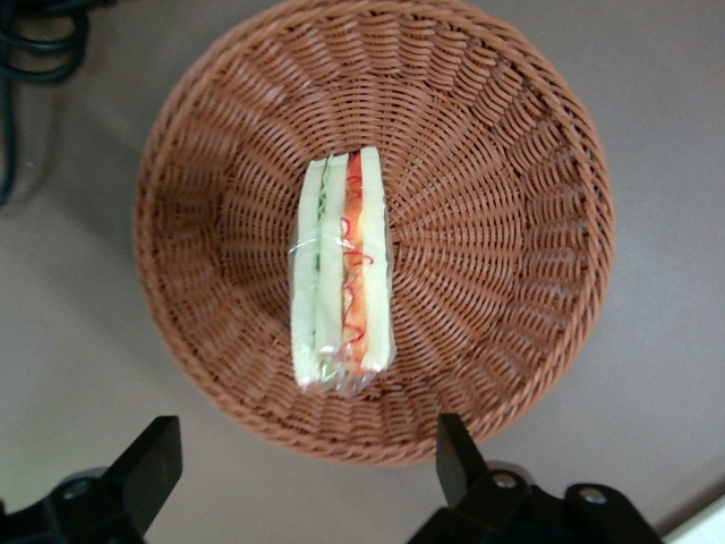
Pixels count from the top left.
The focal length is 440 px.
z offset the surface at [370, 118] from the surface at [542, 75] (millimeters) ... 48
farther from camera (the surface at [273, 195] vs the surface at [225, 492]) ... surface at [225, 492]
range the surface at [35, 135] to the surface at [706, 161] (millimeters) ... 477
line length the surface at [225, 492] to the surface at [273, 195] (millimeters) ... 256
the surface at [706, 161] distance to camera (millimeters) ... 299
